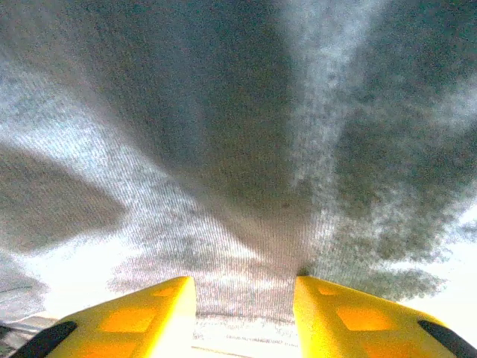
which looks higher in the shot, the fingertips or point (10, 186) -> point (10, 186)
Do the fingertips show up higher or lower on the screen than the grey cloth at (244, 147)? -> lower
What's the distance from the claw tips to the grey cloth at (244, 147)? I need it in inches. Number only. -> 2.0
